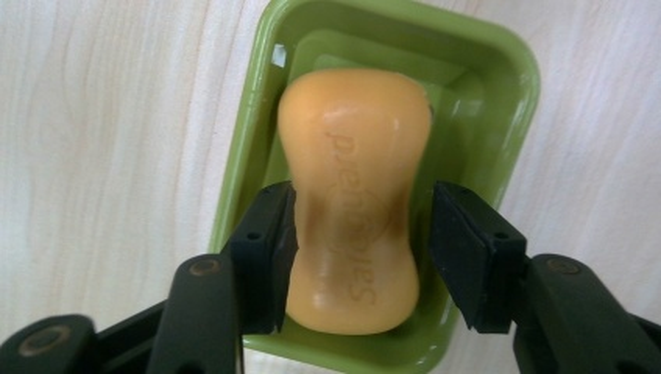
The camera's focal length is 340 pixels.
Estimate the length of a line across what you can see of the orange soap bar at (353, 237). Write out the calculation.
Physical span ≈ 7.4 cm
Edge pixels: (353, 69), (353, 334)
Span in pixels = 334 − 69 = 265 px
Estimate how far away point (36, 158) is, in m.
0.150
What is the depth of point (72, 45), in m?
0.141
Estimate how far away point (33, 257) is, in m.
0.157
